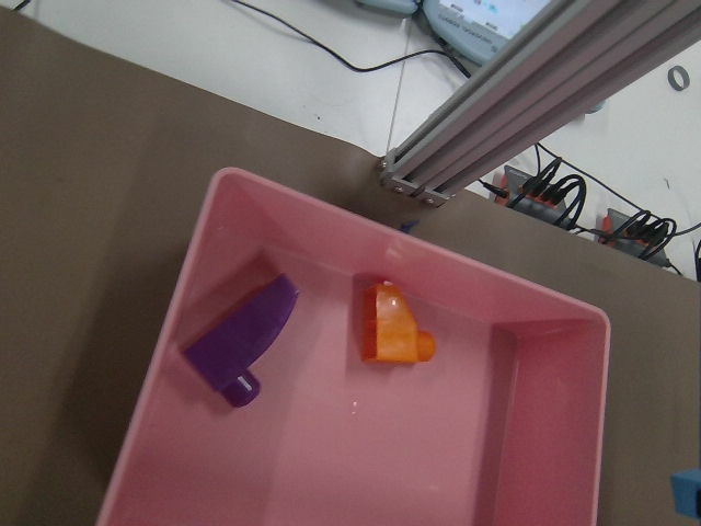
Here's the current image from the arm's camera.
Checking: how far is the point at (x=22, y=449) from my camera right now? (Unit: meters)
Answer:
0.328
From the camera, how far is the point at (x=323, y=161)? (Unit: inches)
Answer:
18.1
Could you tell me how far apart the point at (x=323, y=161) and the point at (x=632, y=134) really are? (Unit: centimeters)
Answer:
58.1
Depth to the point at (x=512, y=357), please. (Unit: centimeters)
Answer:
48.6
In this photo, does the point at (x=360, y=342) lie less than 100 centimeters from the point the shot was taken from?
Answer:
yes
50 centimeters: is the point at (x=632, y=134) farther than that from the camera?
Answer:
yes
